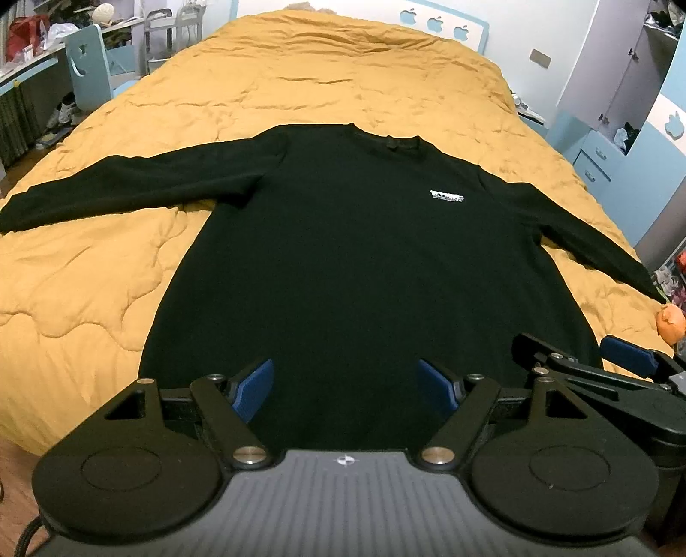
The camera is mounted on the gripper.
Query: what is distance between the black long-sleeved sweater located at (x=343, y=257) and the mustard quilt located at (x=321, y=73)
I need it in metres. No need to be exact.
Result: That's roughly 1.03 metres.
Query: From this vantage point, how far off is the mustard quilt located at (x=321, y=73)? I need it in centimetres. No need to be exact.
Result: I'd estimate 106 centimetres.
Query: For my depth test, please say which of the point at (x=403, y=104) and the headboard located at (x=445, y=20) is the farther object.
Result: the headboard located at (x=445, y=20)
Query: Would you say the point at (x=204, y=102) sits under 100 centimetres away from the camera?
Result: yes
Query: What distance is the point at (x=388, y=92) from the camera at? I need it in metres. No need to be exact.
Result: The camera is 1.03 metres from the point at (x=388, y=92).
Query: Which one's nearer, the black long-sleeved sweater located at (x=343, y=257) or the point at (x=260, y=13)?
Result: The black long-sleeved sweater located at (x=343, y=257).
